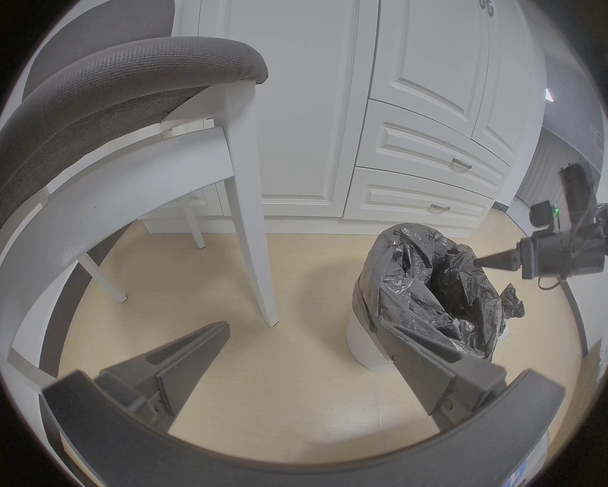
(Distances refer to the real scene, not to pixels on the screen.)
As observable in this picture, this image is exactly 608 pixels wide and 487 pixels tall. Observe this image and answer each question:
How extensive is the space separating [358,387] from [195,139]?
0.453 meters

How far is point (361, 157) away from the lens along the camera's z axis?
40.2 cm

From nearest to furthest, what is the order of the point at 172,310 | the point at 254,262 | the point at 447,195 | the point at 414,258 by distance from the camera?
the point at 254,262, the point at 414,258, the point at 172,310, the point at 447,195

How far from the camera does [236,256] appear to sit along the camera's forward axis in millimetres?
501

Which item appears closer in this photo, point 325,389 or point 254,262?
point 254,262

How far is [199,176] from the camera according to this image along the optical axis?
0.318 ft

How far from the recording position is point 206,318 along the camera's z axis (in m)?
0.351

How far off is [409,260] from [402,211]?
387mm

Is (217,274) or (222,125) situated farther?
(217,274)

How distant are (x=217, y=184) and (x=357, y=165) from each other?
1.342ft

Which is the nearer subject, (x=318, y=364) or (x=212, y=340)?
(x=212, y=340)

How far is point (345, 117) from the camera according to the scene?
330mm

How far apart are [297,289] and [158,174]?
15.95 inches

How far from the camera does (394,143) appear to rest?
1.218 ft

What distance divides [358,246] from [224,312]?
47.4 centimetres

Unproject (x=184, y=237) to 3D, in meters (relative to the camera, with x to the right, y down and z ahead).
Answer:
(-0.460, -0.026, 0.546)

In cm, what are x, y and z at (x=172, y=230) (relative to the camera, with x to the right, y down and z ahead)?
(-52.9, -5.2, 54.7)

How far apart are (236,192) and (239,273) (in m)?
0.377

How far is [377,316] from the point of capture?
16.6 cm

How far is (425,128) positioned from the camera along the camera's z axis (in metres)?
0.332

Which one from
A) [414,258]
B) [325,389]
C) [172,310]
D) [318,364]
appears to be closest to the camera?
[414,258]

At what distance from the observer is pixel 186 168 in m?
0.087

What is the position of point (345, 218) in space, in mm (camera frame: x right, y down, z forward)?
(141, -86, 548)
